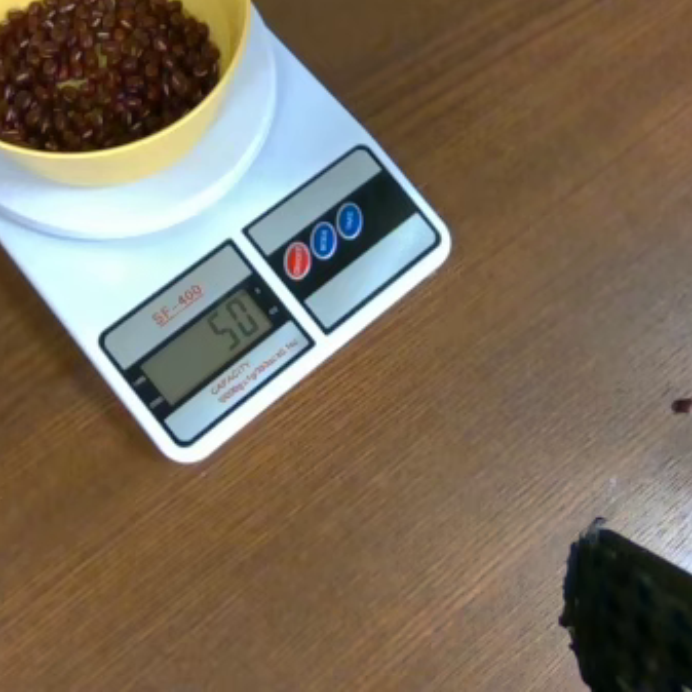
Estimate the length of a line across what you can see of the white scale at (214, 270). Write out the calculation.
Real size ~ 15.1 cm
Edge pixels: (48, 303), (321, 85)
Size in pixels = sqrt((321 - 48)**2 + (303 - 85)**2) = 349 px
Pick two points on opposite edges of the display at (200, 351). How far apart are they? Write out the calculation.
Real size ~ 5.2 cm
Edge pixels: (156, 386), (258, 307)
Size in pixels = sqrt((258 - 156)**2 + (386 - 307)**2) = 129 px
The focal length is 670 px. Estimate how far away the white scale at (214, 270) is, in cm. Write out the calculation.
Depth = focal length * real size / size in pixels = 670 * 15.1 / 349 = 29.0 cm
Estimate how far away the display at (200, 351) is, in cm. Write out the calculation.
Depth = focal length * real size / size in pixels = 670 * 5.2 / 129 = 27.0 cm
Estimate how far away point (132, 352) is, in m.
0.26
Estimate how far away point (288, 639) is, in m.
0.25
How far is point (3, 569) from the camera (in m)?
0.26
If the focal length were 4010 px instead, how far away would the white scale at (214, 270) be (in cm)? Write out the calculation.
Depth = focal length * real size / size in pixels = 4010 * 15.1 / 349 = 173.5 cm
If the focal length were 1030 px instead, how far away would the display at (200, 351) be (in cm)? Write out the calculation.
Depth = focal length * real size / size in pixels = 1030 * 5.2 / 129 = 41.5 cm
